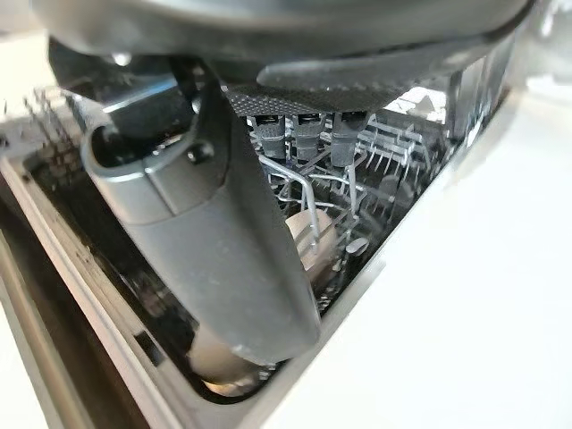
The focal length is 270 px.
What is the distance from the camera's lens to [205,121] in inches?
1.93

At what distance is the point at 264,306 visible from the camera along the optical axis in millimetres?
71

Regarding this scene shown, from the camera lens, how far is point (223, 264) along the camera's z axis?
60 mm

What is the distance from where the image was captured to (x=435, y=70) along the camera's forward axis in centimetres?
5.1

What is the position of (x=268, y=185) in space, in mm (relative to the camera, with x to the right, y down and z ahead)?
(-4, -10, 67)

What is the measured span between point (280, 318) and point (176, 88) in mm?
60

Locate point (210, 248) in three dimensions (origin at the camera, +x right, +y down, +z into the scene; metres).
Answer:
(-0.016, 0.005, 0.057)

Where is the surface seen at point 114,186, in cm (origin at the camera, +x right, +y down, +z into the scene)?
(-3.1, -0.7, 4.9)

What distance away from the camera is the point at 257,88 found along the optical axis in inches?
2.44

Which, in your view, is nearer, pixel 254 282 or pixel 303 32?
pixel 303 32

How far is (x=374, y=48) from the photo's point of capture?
0.150 feet

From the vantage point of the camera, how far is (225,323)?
0.072m

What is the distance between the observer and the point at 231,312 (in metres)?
0.070

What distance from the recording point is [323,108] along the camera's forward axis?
0.080 m

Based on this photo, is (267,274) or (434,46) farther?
(267,274)

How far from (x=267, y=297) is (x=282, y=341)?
21 millimetres

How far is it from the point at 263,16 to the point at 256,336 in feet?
0.241

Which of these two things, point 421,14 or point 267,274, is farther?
point 267,274

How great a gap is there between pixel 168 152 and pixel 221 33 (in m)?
0.020

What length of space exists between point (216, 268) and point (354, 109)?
6.1cm
